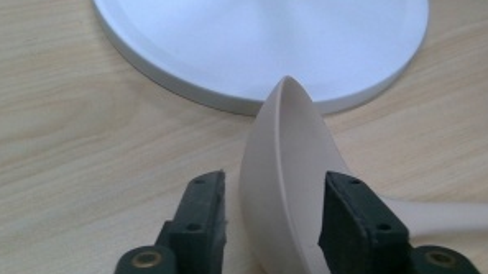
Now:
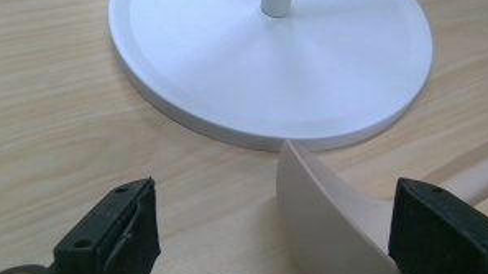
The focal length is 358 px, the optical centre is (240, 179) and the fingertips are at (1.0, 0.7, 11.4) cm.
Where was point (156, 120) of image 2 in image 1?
[137, 82]
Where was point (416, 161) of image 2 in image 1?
[403, 130]
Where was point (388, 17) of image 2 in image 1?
out of view
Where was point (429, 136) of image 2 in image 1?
[418, 104]
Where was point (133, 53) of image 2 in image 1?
[114, 11]
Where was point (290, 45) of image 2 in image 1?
[279, 8]
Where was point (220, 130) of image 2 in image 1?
[205, 94]
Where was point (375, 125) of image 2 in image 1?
[363, 92]
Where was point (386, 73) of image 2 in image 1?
[379, 38]
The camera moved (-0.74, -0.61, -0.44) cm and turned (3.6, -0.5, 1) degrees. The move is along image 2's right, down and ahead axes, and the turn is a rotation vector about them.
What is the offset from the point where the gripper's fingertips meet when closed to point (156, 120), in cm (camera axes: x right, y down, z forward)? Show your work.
Match in image 1: (137, 82)
Lens distortion: small
Corrected for the turn = (137, 82) rotated by (-3.6, 0.5, -1) degrees = (140, 108)
Disparity in x = 140 - 156 = -16 px
Pixels from centre = 140 - 240 = -100 px
Depth = (focal length * move right - pixels from centre * move ahead) / disparity = (358 * (-0.74) - (-100) * (-0.44)) / (-16) = (-264.92 - 44) / (-16) = -308.92 / (-16) = 19.3 cm
Right of the camera = (x - centre x) * depth / focal length = (156 - 240) * 19.3 / 358 = -4.5 cm
Down from the camera = (y - centre y) * depth / focal length = (120 - 179) * 19.3 / 358 = -3.2 cm
Offset = (right, down, depth) - fingertips = (-4.5, -3.2, 19.3) - (1.0, 0.7, 11.4) = (-5.5, -3.9, 7.9) cm
Would the fingertips close on that exact spot? no
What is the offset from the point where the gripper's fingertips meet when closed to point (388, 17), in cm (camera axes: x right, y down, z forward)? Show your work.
Match in image 1: out of view, so can't triangulate
Estimated depth ~ 24.0 cm
Right of the camera ~ 10.0 cm
Down from the camera ~ -11.0 cm
Offset = (right, down, depth) - fingertips = (10.0, -11.0, 24.0) - (1.0, 0.7, 11.4) = (9.0, -11.7, 12.6) cm
Would the fingertips close on that exact spot? no
